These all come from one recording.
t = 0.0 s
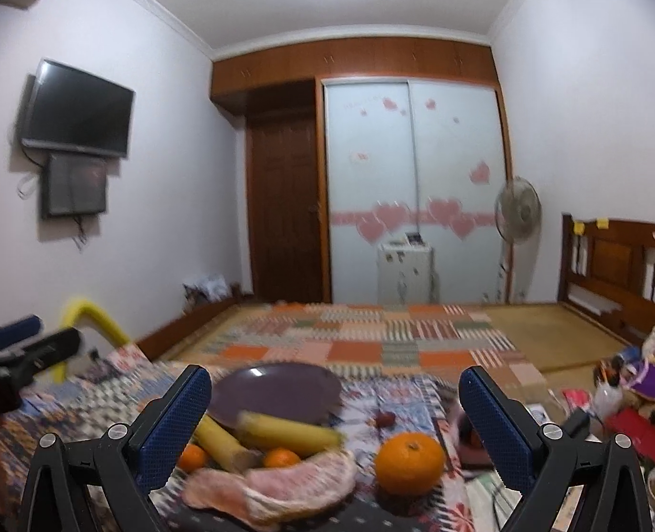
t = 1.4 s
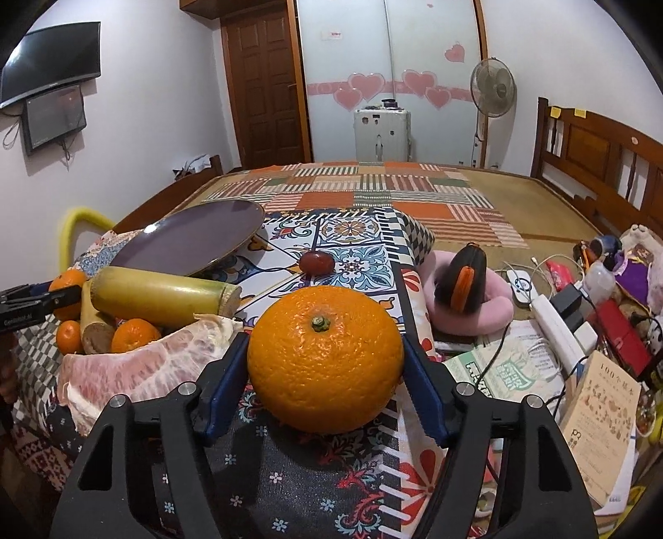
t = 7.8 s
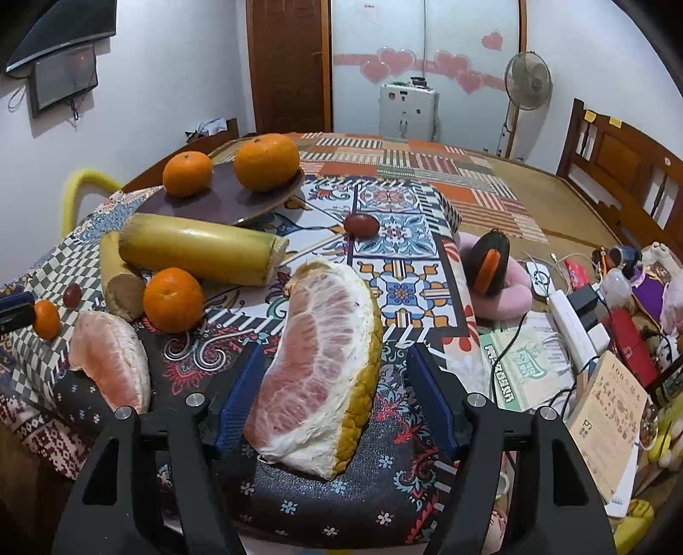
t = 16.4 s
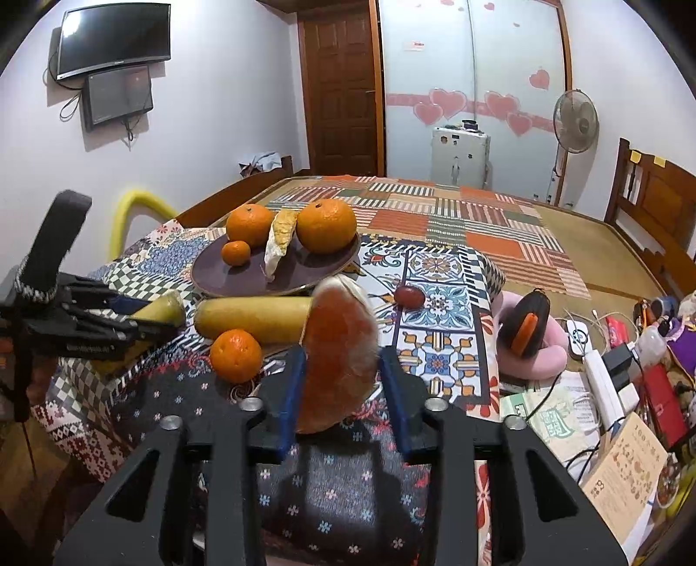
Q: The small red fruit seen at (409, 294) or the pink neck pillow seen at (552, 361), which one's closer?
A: For the pink neck pillow seen at (552, 361) versus the small red fruit seen at (409, 294), closer to the camera is the small red fruit.
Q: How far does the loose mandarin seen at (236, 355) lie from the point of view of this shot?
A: The estimated depth of the loose mandarin seen at (236, 355) from the camera is 16 cm.
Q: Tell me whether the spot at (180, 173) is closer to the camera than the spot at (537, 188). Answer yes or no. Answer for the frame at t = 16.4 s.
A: Yes
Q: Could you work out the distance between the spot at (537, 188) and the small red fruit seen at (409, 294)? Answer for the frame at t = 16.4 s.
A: The 3D distance between the spot at (537, 188) and the small red fruit seen at (409, 294) comes to 215 cm.
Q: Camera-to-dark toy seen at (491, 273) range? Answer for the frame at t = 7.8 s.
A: The z-distance from the camera to the dark toy seen at (491, 273) is 30 cm.
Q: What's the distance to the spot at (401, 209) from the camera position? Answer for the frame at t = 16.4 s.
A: The camera is separated from the spot at (401, 209) by 91 cm.
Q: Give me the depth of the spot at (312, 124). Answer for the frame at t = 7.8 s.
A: The z-distance from the camera to the spot at (312, 124) is 234 cm.
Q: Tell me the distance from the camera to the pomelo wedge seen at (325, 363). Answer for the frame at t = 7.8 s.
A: The pomelo wedge seen at (325, 363) is at a depth of 11 cm.
